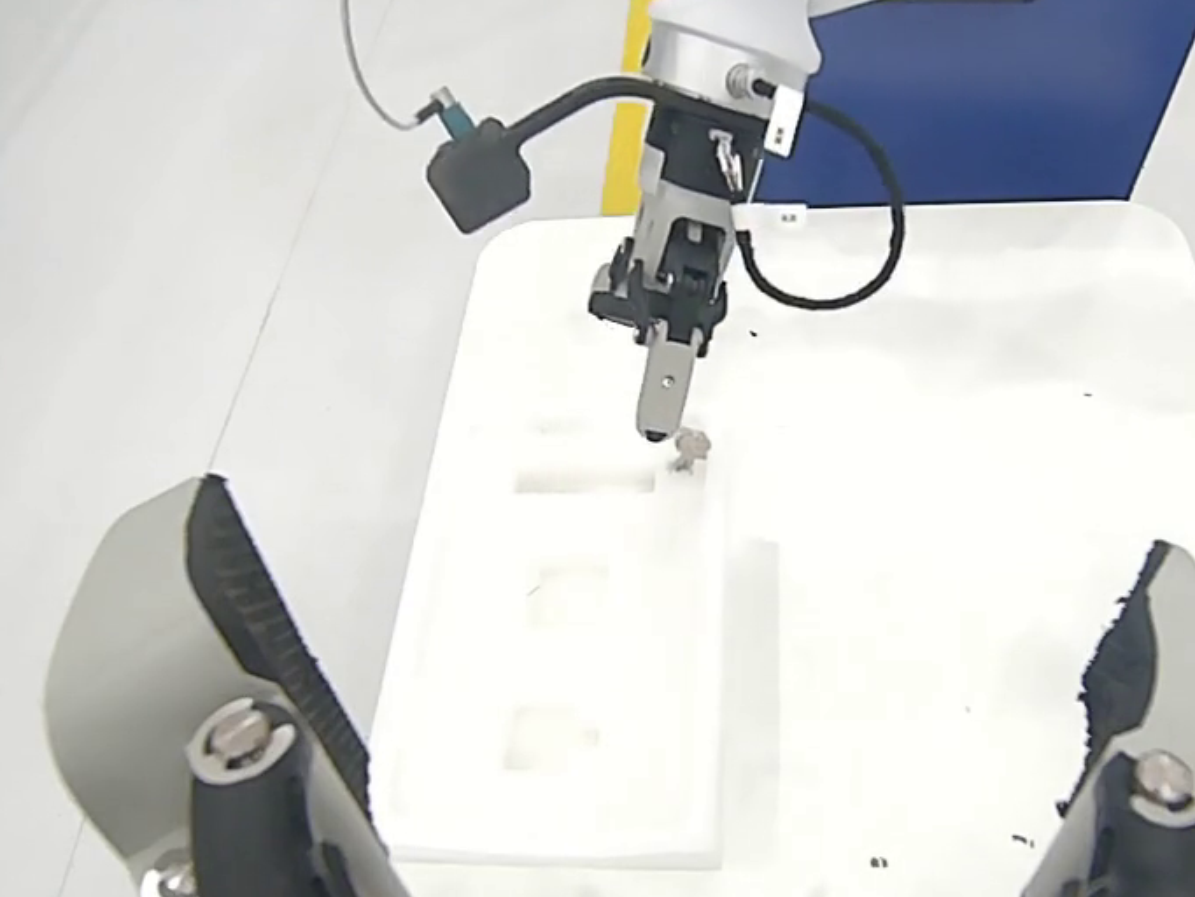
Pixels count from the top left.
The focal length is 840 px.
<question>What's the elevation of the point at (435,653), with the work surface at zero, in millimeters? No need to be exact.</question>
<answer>35</answer>
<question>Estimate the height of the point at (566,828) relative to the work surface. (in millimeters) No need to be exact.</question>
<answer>39</answer>
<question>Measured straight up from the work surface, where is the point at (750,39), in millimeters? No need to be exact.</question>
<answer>304</answer>
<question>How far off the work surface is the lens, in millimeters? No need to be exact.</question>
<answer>501</answer>
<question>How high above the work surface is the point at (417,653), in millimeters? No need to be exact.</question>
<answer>37</answer>
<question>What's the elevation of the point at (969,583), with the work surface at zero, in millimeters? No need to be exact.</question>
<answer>0</answer>
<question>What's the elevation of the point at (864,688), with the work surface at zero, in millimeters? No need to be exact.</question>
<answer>0</answer>
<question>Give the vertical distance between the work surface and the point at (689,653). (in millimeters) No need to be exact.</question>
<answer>36</answer>
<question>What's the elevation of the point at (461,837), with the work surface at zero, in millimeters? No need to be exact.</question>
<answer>38</answer>
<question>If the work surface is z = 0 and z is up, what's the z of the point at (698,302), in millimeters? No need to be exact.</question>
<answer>210</answer>
